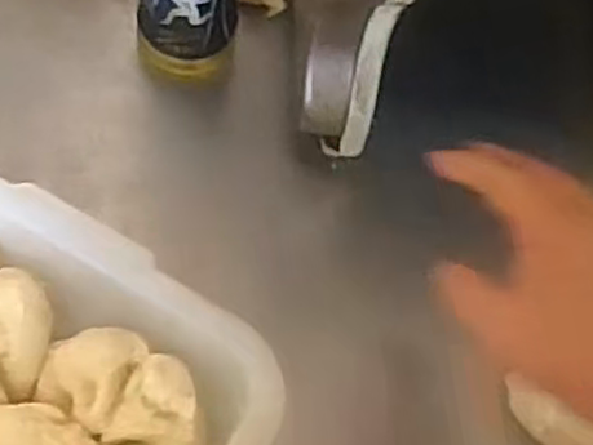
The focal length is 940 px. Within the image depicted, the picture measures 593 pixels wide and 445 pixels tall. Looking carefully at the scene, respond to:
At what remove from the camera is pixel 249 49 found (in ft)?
2.239

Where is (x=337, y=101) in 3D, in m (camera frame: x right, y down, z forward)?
(0.024, -0.074, 0.572)

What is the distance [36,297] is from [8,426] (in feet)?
0.235

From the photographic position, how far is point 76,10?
67.5cm

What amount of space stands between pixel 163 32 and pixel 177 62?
0.034 m

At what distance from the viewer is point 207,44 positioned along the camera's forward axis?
621 mm

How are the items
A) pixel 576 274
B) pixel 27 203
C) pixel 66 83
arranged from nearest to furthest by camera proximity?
pixel 576 274 → pixel 27 203 → pixel 66 83

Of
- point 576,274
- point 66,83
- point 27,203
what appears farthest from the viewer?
point 66,83

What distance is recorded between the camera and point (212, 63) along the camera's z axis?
65.5 cm

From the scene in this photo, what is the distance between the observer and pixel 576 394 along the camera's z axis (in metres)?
0.387

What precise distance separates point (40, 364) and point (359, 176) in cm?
25.5

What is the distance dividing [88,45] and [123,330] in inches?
10.31

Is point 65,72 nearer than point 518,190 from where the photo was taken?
No

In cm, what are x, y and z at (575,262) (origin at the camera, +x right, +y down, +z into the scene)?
(11.0, 1.5, 39.7)

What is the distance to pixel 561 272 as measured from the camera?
397 millimetres

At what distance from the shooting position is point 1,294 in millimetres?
492

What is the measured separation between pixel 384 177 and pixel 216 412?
219 millimetres

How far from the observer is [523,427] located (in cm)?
55.0

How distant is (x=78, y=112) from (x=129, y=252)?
0.671ft

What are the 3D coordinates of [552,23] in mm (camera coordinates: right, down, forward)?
(198, -156, 752)

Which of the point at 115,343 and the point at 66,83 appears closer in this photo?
the point at 115,343

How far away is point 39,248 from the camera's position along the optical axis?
49.0 cm
